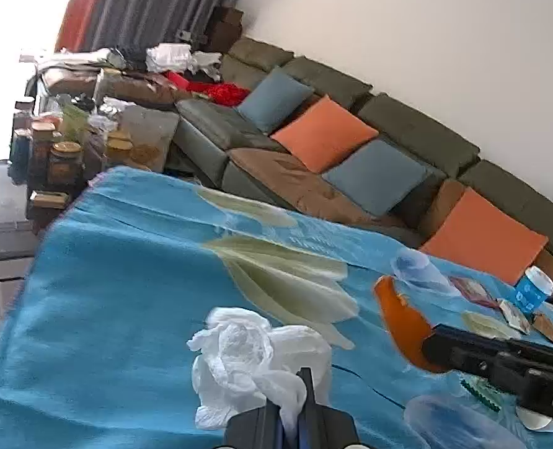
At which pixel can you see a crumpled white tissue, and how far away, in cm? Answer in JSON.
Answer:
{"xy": [245, 361], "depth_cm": 10.5}

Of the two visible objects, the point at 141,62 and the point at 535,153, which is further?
the point at 141,62

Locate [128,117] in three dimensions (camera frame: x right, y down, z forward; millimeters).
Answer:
(-377, -283, 902)

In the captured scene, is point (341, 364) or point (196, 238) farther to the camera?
point (196, 238)

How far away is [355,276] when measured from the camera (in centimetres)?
33.5

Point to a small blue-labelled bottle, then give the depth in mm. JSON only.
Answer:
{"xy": [537, 287], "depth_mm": 435}

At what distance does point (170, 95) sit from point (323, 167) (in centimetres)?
91.9

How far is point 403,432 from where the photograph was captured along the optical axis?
0.634ft

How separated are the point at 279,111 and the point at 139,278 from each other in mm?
1749

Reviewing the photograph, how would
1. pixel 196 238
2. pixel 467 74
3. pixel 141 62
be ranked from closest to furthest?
pixel 196 238, pixel 467 74, pixel 141 62

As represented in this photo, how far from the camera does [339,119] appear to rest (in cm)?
166.8

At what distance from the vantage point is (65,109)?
0.894 meters

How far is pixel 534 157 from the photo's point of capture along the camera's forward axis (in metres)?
1.278

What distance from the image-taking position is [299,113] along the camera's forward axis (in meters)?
1.861

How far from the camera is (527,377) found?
14.7 cm

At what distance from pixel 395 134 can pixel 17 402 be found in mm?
1662

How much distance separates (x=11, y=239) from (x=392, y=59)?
181.5cm

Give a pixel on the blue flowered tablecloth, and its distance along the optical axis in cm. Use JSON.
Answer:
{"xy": [109, 318], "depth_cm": 18.7}

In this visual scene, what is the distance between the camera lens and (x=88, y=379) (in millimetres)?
152

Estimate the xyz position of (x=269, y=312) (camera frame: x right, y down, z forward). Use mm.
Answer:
(-4, 57, 243)

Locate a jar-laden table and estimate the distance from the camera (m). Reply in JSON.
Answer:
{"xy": [66, 151], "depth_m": 0.781}

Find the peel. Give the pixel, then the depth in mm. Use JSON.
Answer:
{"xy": [400, 324], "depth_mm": 210}

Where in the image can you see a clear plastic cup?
(534, 420)
